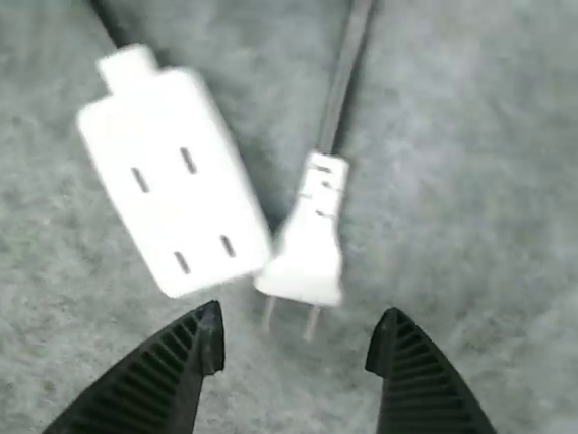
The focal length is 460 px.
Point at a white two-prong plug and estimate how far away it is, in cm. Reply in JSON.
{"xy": [304, 271], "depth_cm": 13.5}
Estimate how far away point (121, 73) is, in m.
0.108
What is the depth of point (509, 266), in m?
0.144
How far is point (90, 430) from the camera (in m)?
0.086
